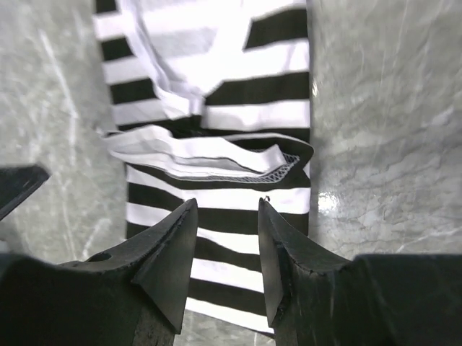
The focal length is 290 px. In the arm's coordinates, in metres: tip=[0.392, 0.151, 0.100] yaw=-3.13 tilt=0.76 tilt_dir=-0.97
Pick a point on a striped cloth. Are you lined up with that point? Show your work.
Striped cloth: pixel (236, 153)
Spot straight below the gripper: (266, 180)
Gap right in the picture ≈ -0.022 m
Gap up in the picture ≈ 0.018 m
Picture right, in the arm's axes = (cos(yaw), sin(yaw)) = (cos(-3.13), sin(-3.13)) = (-1.000, -0.012)
Picture up, in the arm's axes = (-sin(yaw), cos(yaw)) = (0.012, -1.000)
Move = gap right * picture right + gap up * picture up = -0.022 * (-1.000, -0.012) + 0.018 * (0.012, -1.000) = (0.022, -0.018) m
Goal = tip + move = (0.392, 0.151) + (0.022, -0.018) = (0.414, 0.133) m
Length of the move = sqrt(0.022^2 + (-0.018)^2) = 0.028 m
Lined up (within 0.02 m)? 0.028 >= 0.02, so no
